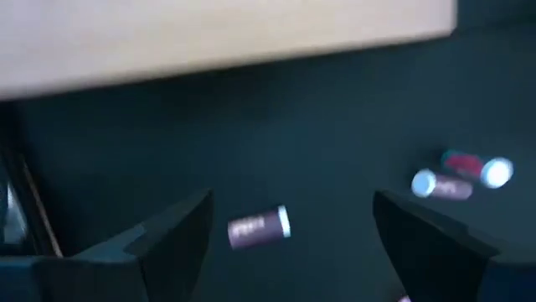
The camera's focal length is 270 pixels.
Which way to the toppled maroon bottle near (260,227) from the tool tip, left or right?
left
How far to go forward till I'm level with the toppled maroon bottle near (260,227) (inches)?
5.6 in
